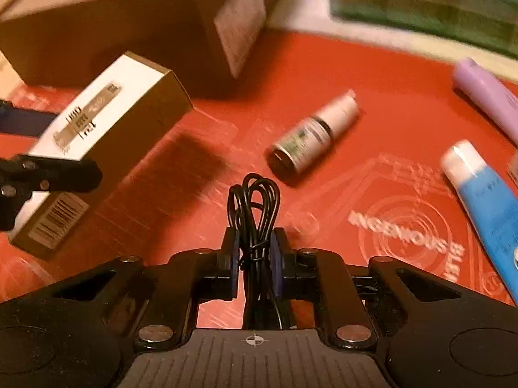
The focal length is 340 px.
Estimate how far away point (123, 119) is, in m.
0.185
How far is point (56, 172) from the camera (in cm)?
15.2
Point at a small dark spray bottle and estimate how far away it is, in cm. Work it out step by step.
Pixel: (312, 136)
Endpoints: (302, 120), (329, 150)
Size in the image = √((329 - 302)² + (150 - 120)²) = 40 px
True size ≈ 2.9 cm
Distance from the camera = focal length × true size / size in the image = 340 × 2.9 / 40 = 24.6 cm
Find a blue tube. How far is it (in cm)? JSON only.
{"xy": [504, 227], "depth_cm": 16.7}
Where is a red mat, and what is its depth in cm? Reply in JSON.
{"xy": [375, 132], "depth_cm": 24.8}
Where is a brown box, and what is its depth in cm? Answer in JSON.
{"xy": [147, 15], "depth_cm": 24.0}
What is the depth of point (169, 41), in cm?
25.9
